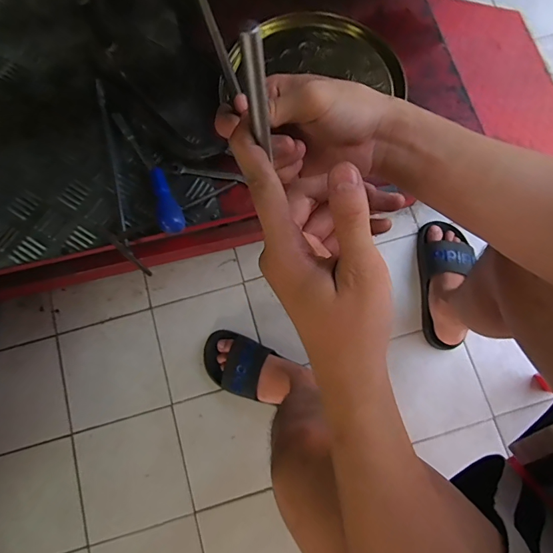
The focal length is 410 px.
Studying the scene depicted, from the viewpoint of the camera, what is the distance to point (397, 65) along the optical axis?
0.599 m

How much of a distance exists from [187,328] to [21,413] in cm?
36.7

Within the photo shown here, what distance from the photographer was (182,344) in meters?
0.833

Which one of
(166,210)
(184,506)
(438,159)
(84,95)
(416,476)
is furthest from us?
(184,506)

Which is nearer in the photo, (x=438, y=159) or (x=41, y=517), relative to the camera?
(x=438, y=159)

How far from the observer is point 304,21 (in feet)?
2.040

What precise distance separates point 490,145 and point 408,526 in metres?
0.251

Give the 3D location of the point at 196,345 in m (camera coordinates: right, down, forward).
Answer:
(-0.164, 0.141, 0.830)

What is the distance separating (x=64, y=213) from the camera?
55.1 centimetres

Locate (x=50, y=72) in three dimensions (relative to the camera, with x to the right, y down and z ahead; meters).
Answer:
(-0.346, -0.312, 0.622)

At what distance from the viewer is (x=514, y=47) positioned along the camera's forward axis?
0.963 meters

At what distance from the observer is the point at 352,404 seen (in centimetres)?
22.0

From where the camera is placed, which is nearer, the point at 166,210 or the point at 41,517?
the point at 166,210

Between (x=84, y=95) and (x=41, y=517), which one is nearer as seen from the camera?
(x=84, y=95)

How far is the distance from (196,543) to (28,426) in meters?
0.399

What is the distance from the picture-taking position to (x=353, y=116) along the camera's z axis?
0.280 meters

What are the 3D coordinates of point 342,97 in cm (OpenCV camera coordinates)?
(4.5, -12.1, 27.6)

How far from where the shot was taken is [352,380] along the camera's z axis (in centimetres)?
21.9

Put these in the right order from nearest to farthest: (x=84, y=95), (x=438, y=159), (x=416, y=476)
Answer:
(x=416, y=476)
(x=438, y=159)
(x=84, y=95)

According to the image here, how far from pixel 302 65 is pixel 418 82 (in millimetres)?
172

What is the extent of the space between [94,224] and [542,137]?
35.13 inches

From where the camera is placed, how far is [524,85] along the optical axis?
35.95 inches

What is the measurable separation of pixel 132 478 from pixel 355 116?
76.3 centimetres
